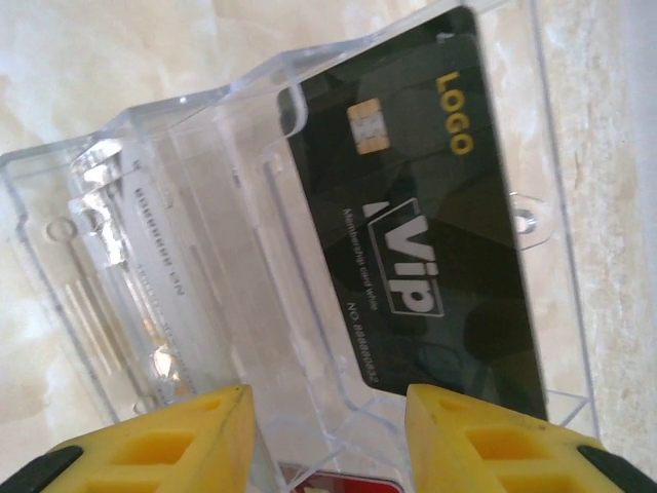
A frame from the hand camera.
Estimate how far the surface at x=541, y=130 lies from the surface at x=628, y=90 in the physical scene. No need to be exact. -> 163mm.
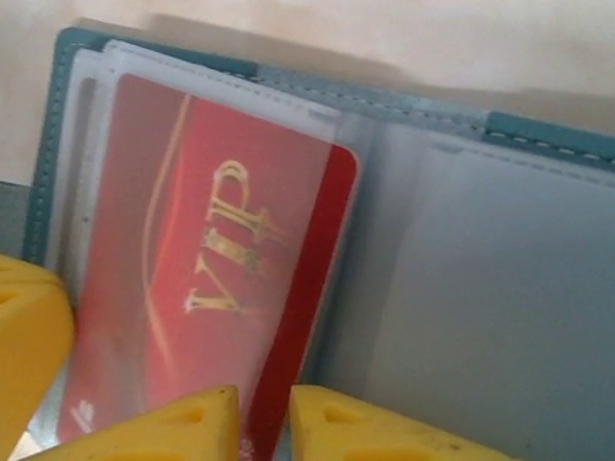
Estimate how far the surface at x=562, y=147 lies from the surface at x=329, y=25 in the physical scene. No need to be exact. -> 43mm.
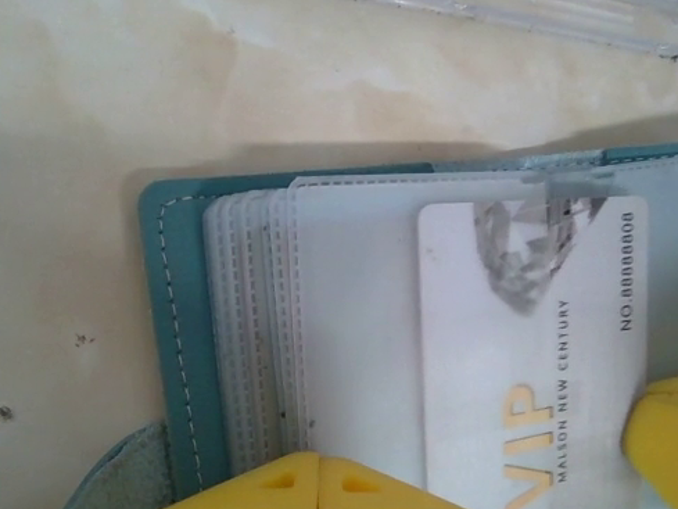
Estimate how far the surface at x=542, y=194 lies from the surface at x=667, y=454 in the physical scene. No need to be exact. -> 57mm.
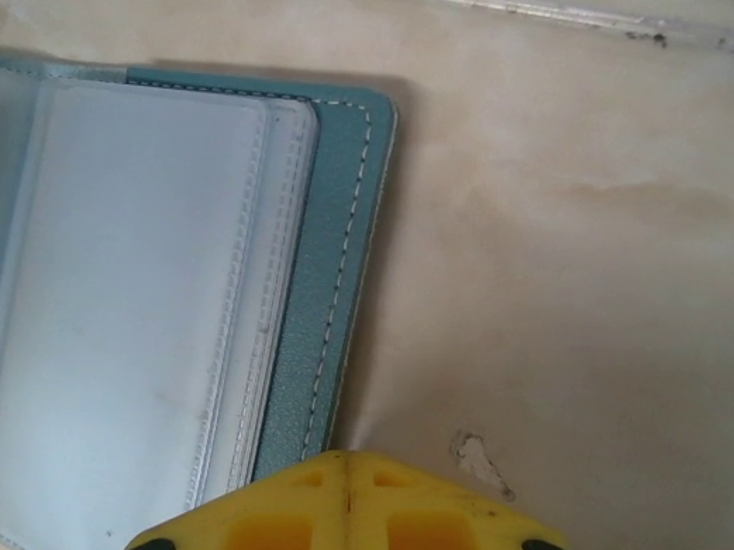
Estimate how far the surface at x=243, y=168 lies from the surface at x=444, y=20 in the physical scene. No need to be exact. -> 41mm.
